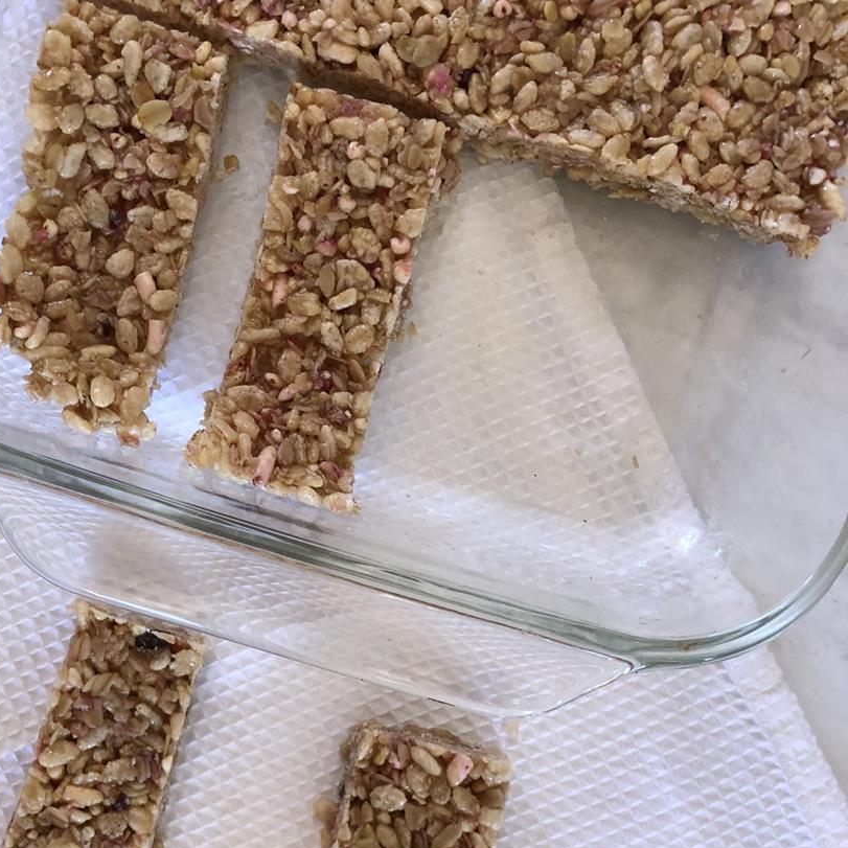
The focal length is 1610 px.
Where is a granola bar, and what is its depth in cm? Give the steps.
Pixel: (104, 211)
Edges: (70, 425), (137, 19)
Apparent size = √((137 - 70)² + (425 - 19)²) = 411 px
True size ≈ 9.0 cm
Depth = focal length × true size / apparent size = 1610 × 9.0 / 411 = 35.3 cm
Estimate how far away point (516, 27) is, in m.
0.350
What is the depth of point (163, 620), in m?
0.360
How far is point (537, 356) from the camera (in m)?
0.367
